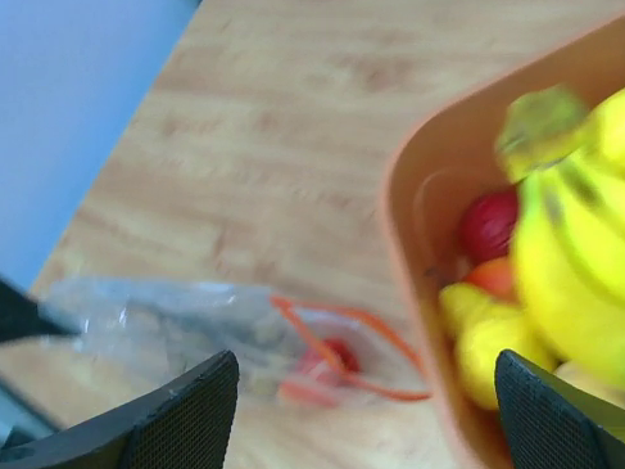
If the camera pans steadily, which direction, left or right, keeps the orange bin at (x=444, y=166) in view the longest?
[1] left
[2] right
[2] right
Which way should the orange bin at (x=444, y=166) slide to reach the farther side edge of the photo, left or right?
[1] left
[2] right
[1] left
